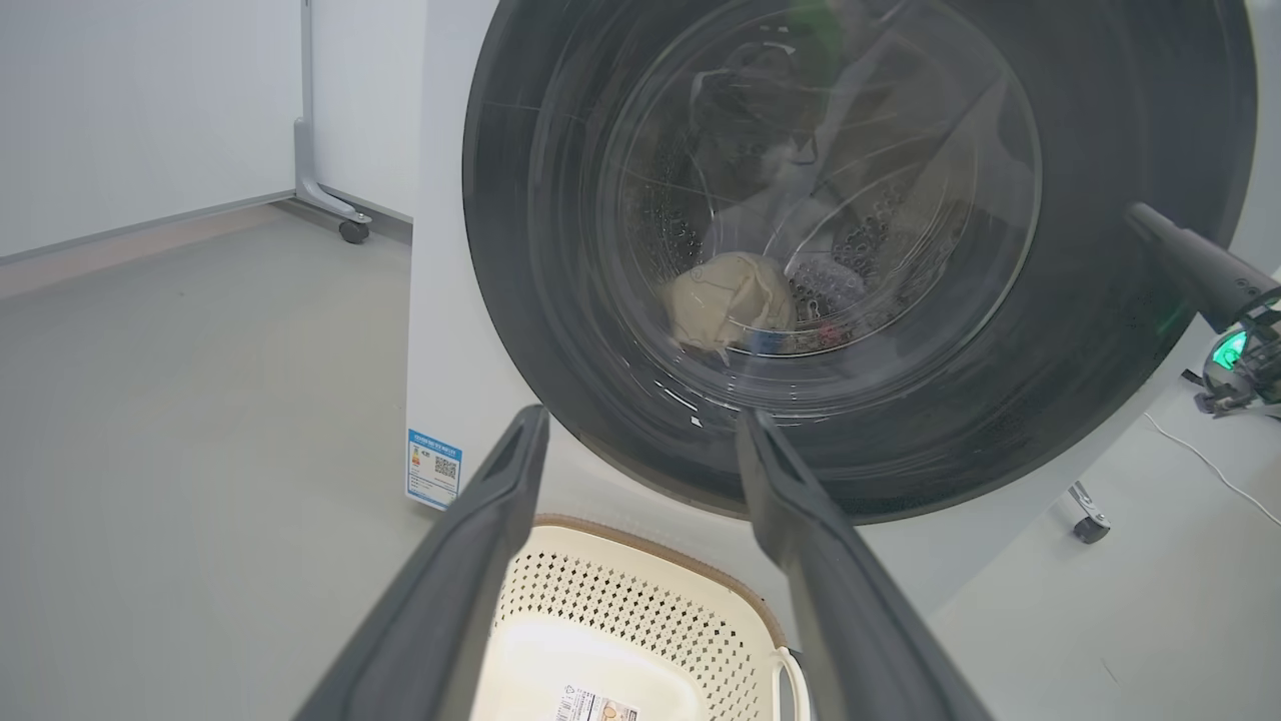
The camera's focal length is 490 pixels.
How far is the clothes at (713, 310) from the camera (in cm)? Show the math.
True size ≈ 10.9 cm
Edges: (672, 330), (786, 277)
Size in the image = √((786 − 672)² + (330 − 277)²) = 126 px
Distance = focal length × true size ÷ size in the image = 490 × 10.9 ÷ 126 = 42.4 cm
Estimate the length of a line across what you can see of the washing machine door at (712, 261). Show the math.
True size ≈ 44.3 cm
Edges: (473, 261), (1154, 261)
Size in the image = 1154 − 473 = 681 px
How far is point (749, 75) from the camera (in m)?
0.33
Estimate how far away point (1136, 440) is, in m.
1.46
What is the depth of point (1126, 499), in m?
1.13
